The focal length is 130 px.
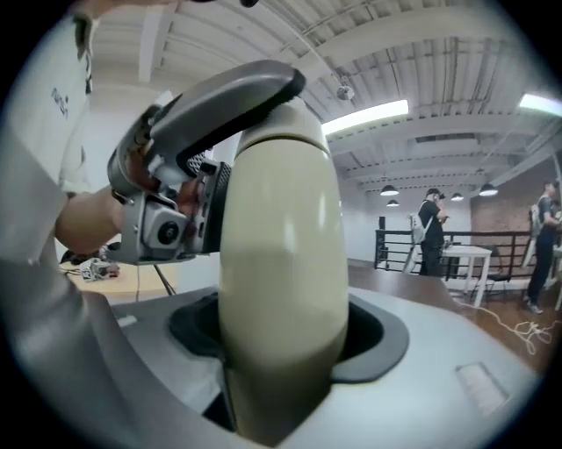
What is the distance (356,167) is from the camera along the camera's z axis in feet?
12.706

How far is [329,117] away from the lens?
1921 mm

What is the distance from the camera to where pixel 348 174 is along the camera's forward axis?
162.72 inches

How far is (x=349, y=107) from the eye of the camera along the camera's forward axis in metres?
1.594

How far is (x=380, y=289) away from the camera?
564 mm

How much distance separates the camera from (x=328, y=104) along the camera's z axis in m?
1.618

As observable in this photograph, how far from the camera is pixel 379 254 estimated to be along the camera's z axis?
242.1 centimetres

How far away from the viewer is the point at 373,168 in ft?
11.587

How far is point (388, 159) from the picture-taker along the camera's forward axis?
299.0 cm
